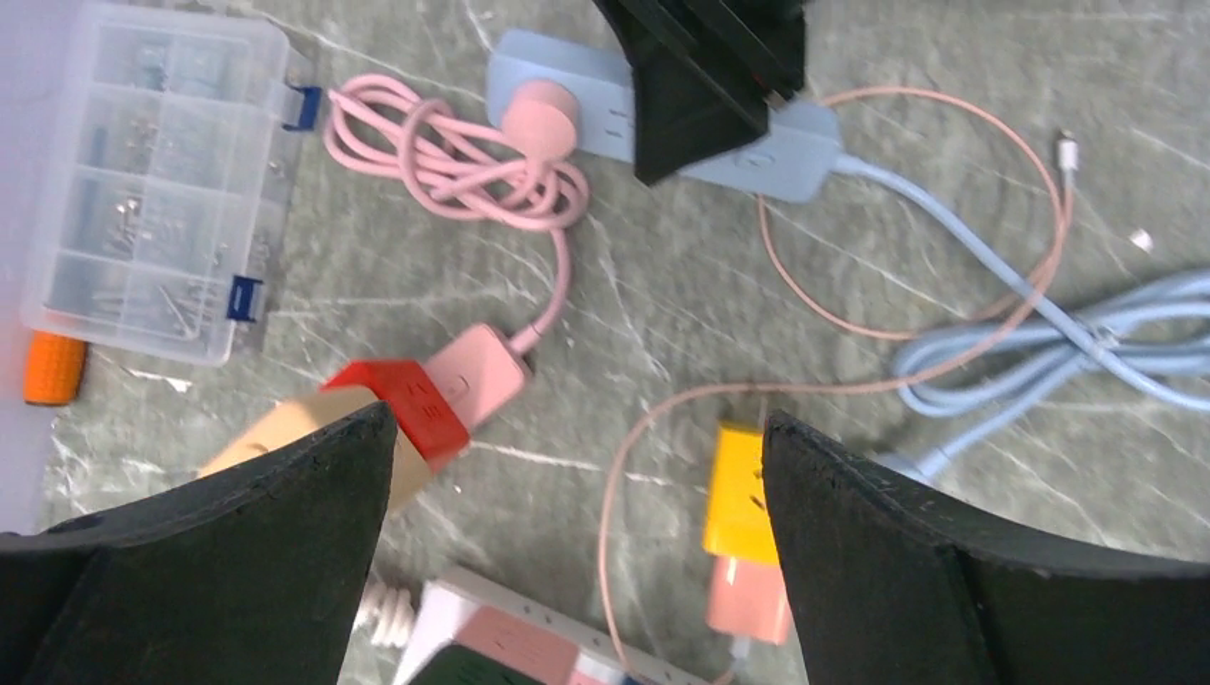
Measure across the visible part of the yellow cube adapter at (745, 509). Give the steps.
True span ≈ 6.0 cm
Opposite edges: (739, 559), (755, 430)
Apparent span = √((755 - 739)² + (559 - 430)²) = 130 px
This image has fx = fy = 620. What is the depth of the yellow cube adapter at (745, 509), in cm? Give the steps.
Distance from the camera = focal length · true span / apparent span = 620 · 6.0 / 130 = 28.6 cm
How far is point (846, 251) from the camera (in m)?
0.34
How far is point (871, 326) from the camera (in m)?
0.34
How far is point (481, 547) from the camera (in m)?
0.36
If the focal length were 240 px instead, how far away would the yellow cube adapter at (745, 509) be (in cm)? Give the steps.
Distance from the camera = focal length · true span / apparent span = 240 · 6.0 / 130 = 11.1 cm
